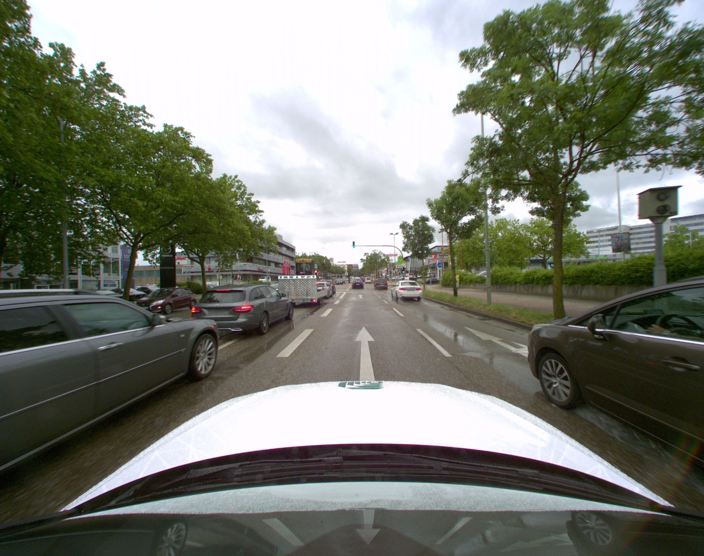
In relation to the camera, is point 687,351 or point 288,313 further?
point 288,313

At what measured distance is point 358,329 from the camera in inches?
331

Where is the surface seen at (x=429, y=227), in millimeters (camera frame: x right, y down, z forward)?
(6849, -4366, 23964)

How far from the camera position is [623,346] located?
2402mm

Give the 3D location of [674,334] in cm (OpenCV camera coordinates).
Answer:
(263, 46, 217)

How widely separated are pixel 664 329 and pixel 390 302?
623 inches

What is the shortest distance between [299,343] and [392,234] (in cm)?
4932

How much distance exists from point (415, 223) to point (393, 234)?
30.4 meters

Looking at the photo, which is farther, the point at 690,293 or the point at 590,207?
the point at 590,207

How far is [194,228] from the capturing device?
828 inches

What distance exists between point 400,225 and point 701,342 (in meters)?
24.7

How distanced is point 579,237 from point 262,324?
189ft

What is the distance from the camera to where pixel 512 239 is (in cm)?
4710

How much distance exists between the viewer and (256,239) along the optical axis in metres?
28.3

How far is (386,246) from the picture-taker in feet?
121

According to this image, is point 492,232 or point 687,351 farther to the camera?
point 492,232

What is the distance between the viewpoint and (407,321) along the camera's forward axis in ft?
31.5

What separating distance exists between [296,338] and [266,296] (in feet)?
7.10

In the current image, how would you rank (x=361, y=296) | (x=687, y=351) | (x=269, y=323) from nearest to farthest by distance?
(x=687, y=351), (x=269, y=323), (x=361, y=296)

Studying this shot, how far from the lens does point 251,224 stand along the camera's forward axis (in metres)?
27.9

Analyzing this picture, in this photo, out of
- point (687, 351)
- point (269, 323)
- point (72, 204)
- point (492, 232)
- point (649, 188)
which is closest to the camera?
point (687, 351)

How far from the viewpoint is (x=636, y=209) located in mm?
5529

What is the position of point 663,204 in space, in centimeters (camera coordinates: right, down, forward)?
(614, -142, 524)
